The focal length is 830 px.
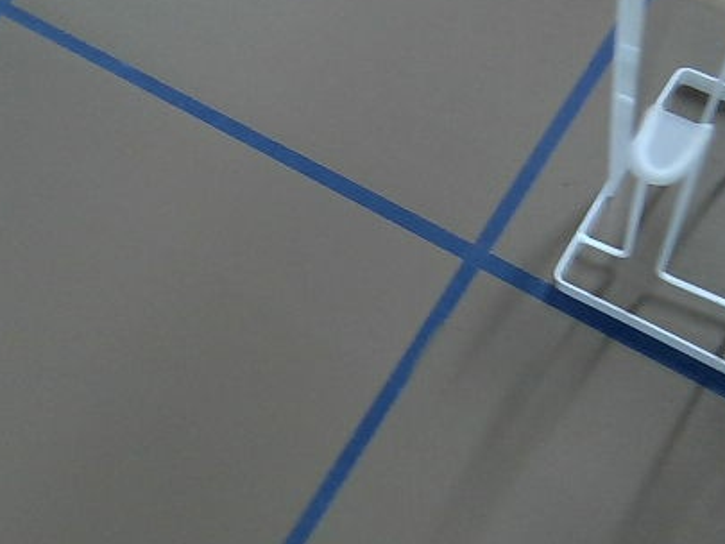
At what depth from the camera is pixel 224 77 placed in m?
0.52

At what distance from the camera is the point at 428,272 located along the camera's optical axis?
438 mm

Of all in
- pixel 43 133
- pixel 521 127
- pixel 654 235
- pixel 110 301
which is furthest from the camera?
pixel 43 133

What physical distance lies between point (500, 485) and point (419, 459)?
41 mm

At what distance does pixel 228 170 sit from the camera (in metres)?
0.49

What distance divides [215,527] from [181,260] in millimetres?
152

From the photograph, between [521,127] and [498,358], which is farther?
[521,127]

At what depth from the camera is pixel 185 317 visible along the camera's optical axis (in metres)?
0.47

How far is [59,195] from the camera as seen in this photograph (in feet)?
1.71

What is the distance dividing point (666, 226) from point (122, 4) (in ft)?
1.25

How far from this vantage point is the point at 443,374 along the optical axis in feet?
1.37

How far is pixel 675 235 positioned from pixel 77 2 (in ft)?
1.38

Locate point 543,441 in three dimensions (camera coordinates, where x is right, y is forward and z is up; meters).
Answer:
(0.087, 0.394, -0.081)

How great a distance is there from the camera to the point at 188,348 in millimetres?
462

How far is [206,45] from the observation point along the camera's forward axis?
52.9cm

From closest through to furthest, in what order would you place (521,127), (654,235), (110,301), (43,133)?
(654,235), (521,127), (110,301), (43,133)

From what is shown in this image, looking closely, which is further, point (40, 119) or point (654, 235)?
point (40, 119)

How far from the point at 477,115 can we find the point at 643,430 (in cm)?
19.1

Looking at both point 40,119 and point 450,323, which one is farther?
point 40,119

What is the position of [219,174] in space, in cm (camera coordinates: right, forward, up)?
(-8.5, 49.4, 5.8)

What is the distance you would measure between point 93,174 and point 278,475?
0.23 meters

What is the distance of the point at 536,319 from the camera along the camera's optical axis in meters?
0.41

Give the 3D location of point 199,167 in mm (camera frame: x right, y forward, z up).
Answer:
(-98, 499, 63)
